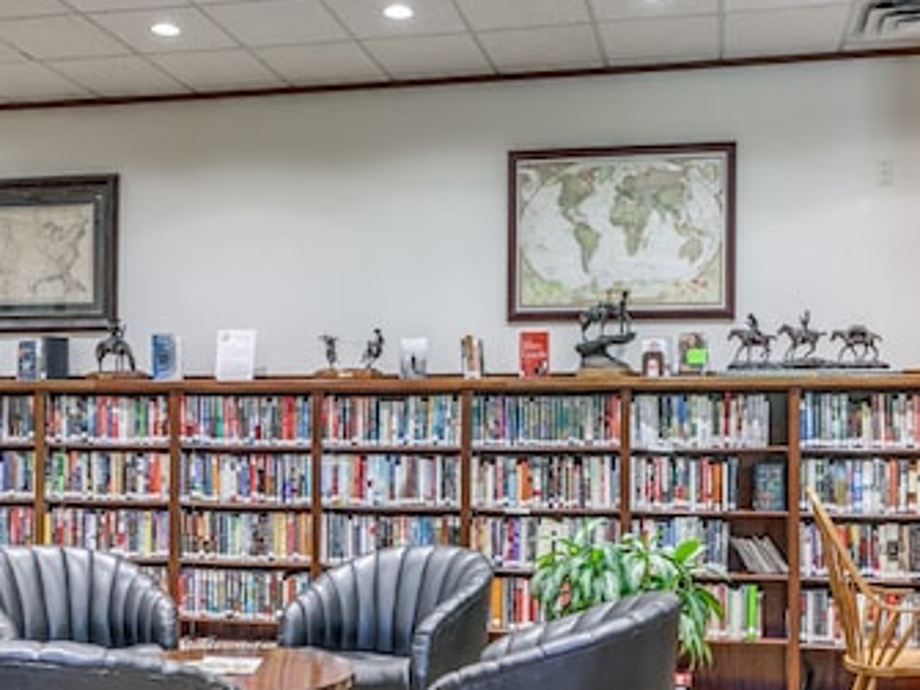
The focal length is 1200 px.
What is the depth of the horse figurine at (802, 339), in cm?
621.5
